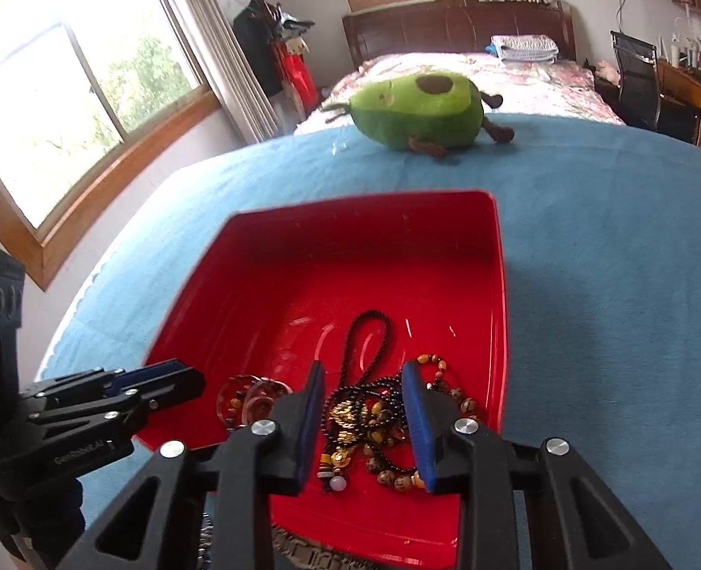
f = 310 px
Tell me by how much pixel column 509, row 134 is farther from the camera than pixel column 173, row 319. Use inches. about 4.0 inches
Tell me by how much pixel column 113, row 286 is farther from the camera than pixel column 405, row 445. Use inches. about 11.4 inches
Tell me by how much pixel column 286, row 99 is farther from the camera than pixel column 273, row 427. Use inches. about 75.3 inches
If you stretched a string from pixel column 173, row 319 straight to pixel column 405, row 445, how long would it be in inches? about 8.2 inches
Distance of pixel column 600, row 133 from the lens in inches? about 12.2 inches
